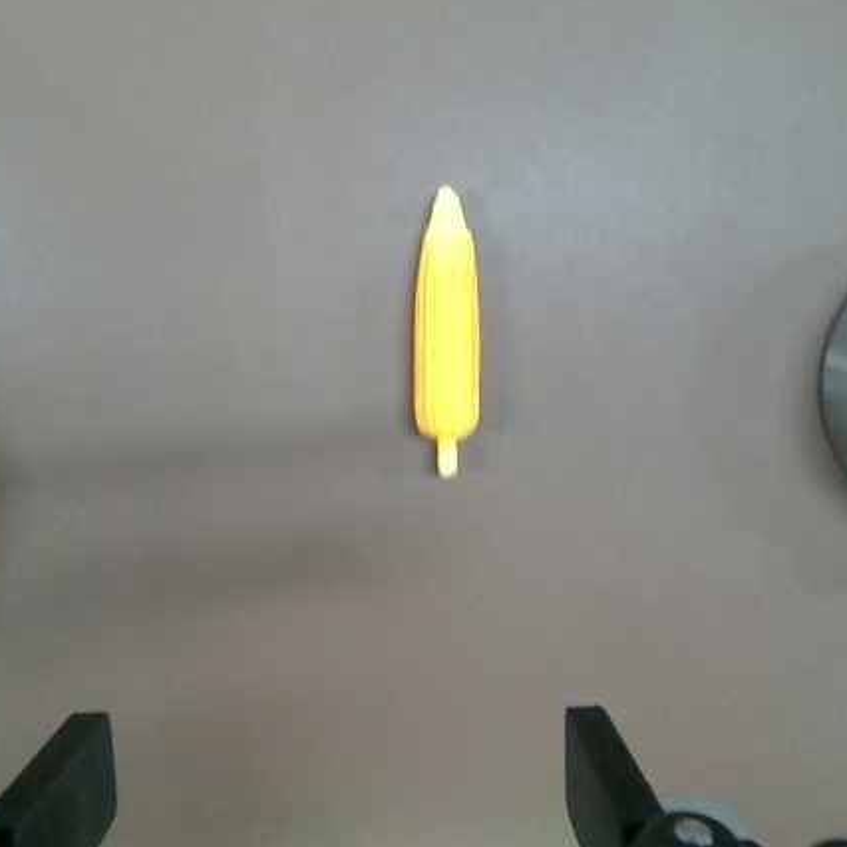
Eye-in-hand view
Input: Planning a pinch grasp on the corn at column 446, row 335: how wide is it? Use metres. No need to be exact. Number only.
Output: 0.05
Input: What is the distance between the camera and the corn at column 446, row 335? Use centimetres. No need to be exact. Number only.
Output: 55
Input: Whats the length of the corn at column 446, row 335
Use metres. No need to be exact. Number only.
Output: 0.22
